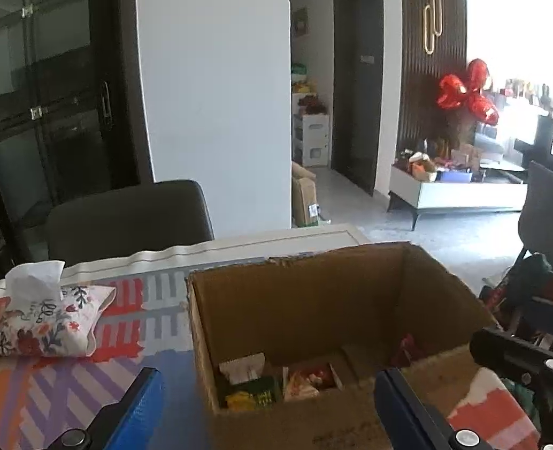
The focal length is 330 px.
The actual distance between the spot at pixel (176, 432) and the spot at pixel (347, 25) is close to 140.8 inches.
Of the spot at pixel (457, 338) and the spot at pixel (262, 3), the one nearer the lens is the spot at pixel (457, 338).
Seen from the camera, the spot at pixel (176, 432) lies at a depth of 11.1 inches.
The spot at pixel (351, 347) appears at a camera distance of 14.6 inches.
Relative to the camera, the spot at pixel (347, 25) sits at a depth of 114.1 inches.
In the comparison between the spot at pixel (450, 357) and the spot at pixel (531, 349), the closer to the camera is the spot at pixel (531, 349).
